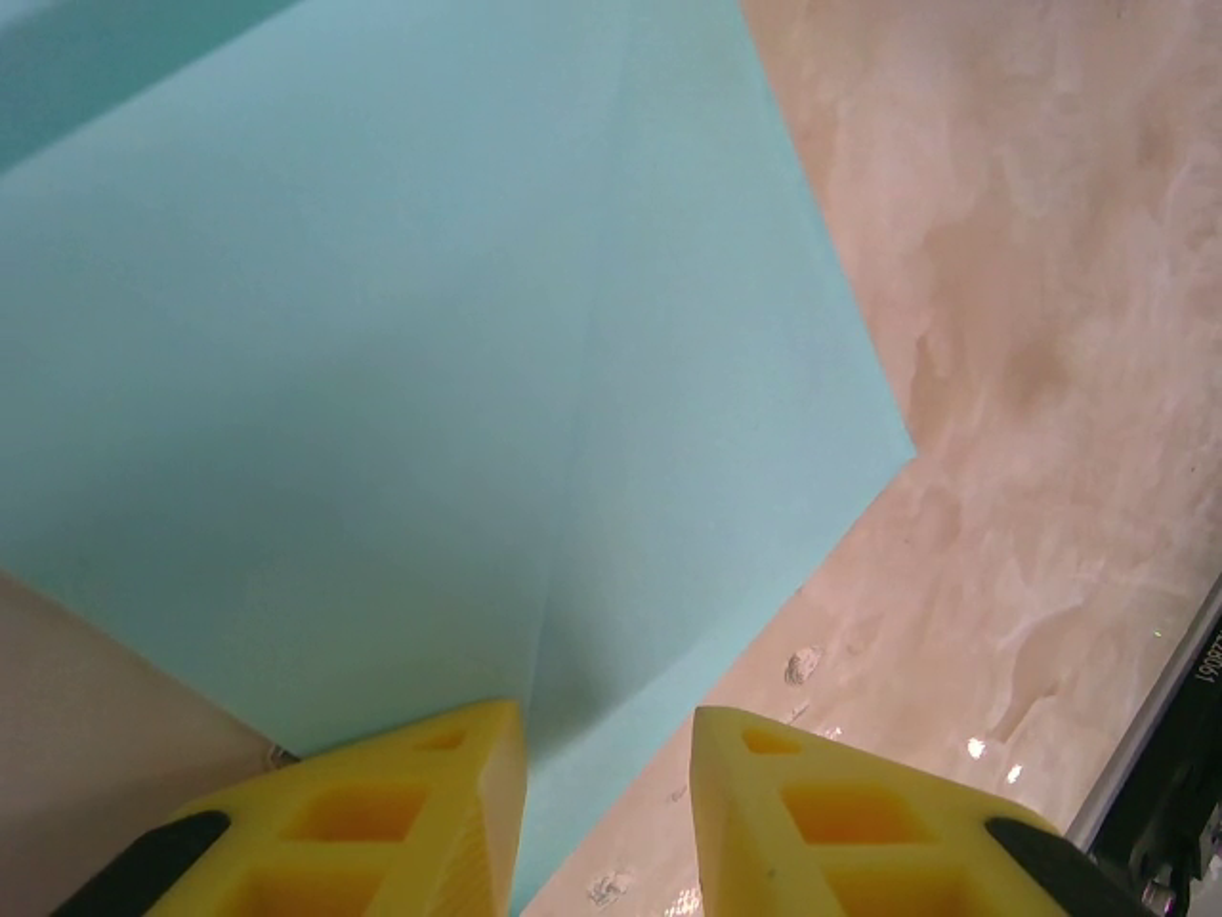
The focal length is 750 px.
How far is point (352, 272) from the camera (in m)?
0.073
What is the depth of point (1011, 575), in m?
0.171
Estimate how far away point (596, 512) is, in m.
0.096
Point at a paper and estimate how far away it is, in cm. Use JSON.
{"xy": [443, 377], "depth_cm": 8.1}
